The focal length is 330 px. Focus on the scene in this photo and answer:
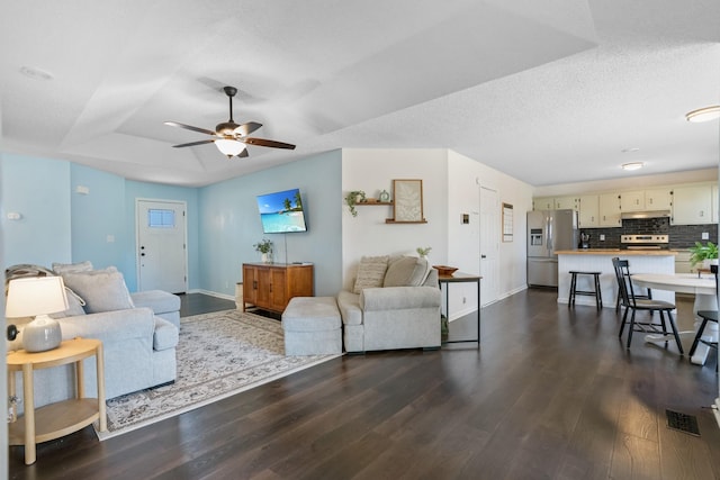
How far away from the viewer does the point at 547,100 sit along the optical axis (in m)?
3.06

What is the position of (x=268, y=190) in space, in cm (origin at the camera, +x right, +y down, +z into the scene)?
(-158, -85, 570)

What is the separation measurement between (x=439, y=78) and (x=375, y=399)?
102 inches

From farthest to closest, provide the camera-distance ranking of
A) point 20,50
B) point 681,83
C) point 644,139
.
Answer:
1. point 644,139
2. point 681,83
3. point 20,50

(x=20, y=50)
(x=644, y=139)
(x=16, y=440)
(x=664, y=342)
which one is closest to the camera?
(x=16, y=440)

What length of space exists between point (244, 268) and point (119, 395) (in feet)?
9.94

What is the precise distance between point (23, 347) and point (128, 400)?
765 millimetres

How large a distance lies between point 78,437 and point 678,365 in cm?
472

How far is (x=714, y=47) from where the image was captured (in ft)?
7.28

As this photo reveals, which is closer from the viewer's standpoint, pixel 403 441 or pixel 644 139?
pixel 403 441

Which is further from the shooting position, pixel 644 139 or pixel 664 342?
pixel 644 139

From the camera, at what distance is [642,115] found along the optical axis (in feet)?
11.2

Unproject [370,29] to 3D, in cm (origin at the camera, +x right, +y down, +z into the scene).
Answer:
(7, -144, 226)

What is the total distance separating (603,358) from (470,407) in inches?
71.7

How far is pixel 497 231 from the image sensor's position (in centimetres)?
602

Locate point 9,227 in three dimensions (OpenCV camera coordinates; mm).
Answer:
(-4753, -168, 4496)

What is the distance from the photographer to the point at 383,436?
2016 millimetres

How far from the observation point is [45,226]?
4785 mm

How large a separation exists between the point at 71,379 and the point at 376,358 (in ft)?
7.82

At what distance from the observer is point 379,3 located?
2.03 metres

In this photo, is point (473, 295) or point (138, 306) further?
point (473, 295)

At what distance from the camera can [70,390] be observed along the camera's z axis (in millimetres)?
2244

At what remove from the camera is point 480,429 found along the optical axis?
208 cm
